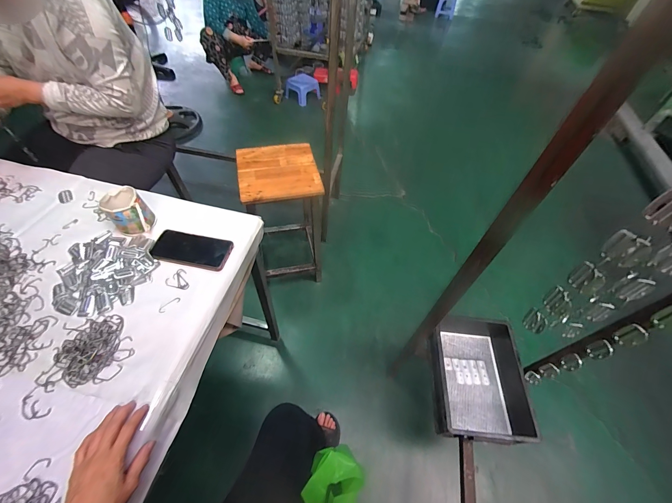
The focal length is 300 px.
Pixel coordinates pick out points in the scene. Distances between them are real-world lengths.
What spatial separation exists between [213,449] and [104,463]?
84.8cm

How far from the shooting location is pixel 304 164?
3.684 feet

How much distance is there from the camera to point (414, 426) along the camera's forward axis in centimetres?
114.3

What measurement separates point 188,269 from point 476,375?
905mm

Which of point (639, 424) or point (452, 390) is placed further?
point (639, 424)

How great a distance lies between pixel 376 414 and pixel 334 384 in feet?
0.649

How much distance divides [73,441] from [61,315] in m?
0.227

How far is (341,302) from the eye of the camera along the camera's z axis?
1.470 metres

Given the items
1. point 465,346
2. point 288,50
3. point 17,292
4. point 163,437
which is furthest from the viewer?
point 288,50

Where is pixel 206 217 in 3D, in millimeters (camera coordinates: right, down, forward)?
(-319, -85, 732)

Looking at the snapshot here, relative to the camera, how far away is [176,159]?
6.633 ft

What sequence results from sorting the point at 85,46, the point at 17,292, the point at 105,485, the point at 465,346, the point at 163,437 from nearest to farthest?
the point at 105,485 < the point at 163,437 < the point at 17,292 < the point at 85,46 < the point at 465,346

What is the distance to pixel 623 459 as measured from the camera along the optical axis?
111.8 centimetres

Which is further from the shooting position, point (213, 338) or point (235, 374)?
point (235, 374)

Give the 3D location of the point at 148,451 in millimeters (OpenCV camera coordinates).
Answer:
(-279, 299, 443)

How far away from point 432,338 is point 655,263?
0.614 m

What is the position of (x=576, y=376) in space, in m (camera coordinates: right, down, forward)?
(1.034, 0.539, 1.277)

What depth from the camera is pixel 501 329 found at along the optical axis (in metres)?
1.017

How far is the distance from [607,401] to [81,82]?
2074 mm

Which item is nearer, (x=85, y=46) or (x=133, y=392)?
(x=133, y=392)

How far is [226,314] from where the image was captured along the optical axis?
25.16 inches

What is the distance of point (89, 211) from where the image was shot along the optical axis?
2.278 feet

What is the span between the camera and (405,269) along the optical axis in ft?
5.375
